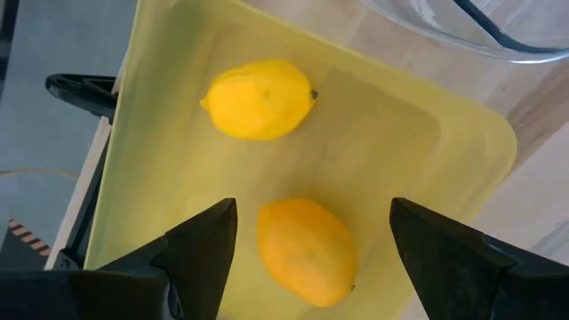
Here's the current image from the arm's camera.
How far apart, point to point, are the lemon @ 258,99 and the surface at 485,277? Reply in plain English.
distance from the lemon @ 258,99 to the surface at 485,277 is roughly 129 millimeters
How far is the orange citrus @ 306,252 from me, looking through this camera? Reply in plain English.
The orange citrus @ 306,252 sits 171 millimeters from the camera.
At what distance from the camera does the surface at 329,271 appear? Reply in plain English.
The surface at 329,271 is at a depth of 170 millimeters.
How far does the camera sit from the lemon @ 258,99? Reply in plain English.
The distance between the lens and the lemon @ 258,99 is 159 millimeters.
Please identify which of the surface at 485,277 and the surface at 49,175 is nearest the camera. Reply in plain English.
Between the surface at 49,175 and the surface at 485,277, the nearer to the camera turns out to be the surface at 485,277.
Seen from the camera, which is farther off, the surface at 417,137 or the surface at 464,290? Reply in plain English.
Given the surface at 417,137 and the surface at 464,290, the farther one from the lens is the surface at 417,137.
